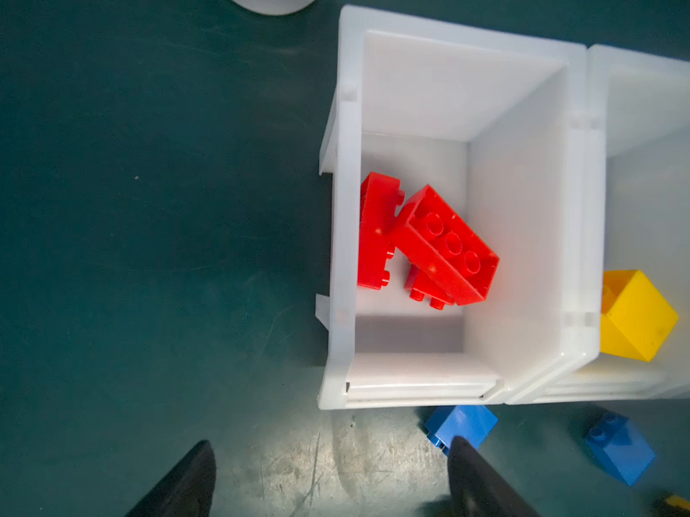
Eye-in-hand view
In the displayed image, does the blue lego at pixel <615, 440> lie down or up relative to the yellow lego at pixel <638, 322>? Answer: down
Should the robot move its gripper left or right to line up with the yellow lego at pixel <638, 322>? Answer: right
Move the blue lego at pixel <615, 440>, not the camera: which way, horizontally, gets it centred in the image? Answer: left
